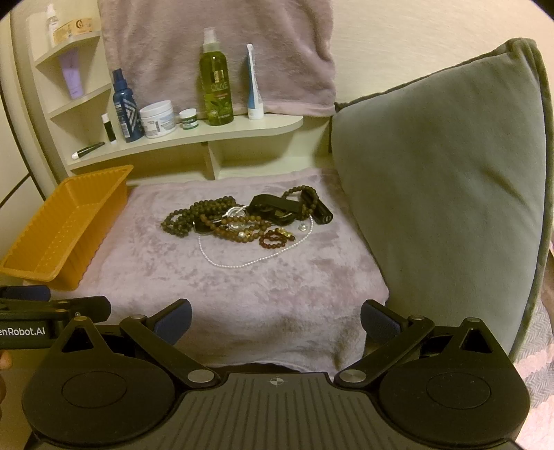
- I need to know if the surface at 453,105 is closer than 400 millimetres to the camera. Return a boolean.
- True
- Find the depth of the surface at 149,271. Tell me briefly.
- It's roughly 314 millimetres from the lens.
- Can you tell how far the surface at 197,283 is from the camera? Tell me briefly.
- Roughly 299 millimetres from the viewpoint.
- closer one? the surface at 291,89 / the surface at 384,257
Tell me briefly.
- Closer: the surface at 384,257
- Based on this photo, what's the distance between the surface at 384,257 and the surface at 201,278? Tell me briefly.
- Somewhere around 219 millimetres.
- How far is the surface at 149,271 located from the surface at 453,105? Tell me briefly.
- Looks like 399 millimetres.
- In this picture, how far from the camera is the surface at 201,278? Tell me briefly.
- 303 millimetres.
